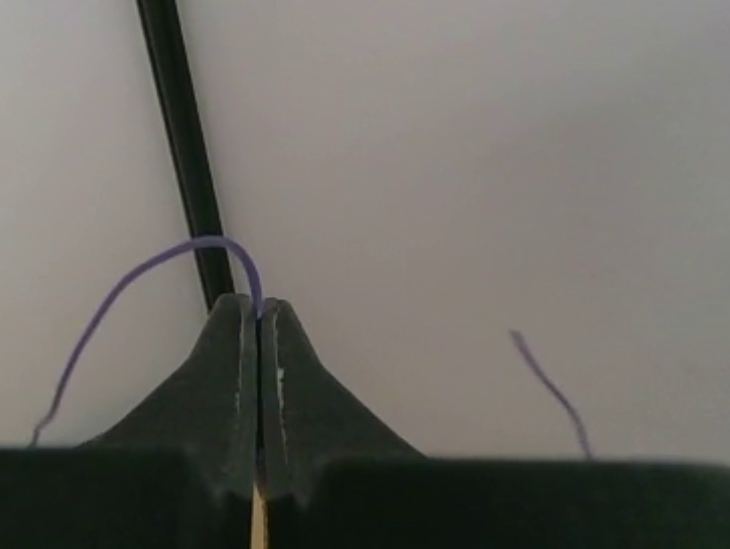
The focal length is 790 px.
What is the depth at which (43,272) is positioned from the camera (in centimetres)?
76.4

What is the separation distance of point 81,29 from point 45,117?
8.9 cm

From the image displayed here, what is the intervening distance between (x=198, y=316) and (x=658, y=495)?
2.979 ft

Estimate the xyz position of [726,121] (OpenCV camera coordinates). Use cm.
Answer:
(23.7, -10.3, 54.3)

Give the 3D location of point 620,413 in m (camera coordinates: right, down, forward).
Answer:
(0.212, 0.116, 0.708)

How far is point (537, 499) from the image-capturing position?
0.112 feet

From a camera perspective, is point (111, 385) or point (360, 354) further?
point (111, 385)

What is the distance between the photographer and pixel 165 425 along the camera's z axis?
0.084m

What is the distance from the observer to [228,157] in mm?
743

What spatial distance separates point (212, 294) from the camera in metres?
0.888

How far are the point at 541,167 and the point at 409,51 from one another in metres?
0.135

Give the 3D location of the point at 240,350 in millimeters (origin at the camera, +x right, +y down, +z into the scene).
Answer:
(-19, 11, 112)

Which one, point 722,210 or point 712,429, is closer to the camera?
point 722,210

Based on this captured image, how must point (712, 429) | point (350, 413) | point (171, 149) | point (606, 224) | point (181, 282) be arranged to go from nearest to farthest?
1. point (350, 413)
2. point (606, 224)
3. point (712, 429)
4. point (171, 149)
5. point (181, 282)

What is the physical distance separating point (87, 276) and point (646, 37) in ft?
1.874

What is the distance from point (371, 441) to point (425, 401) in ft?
2.409

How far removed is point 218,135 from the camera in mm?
735

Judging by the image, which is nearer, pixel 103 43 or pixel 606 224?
pixel 606 224

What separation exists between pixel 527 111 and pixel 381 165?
138 mm

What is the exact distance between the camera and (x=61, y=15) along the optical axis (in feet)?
2.140

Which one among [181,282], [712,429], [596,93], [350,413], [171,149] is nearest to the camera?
[350,413]

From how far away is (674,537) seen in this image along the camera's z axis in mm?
34

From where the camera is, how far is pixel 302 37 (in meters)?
0.633
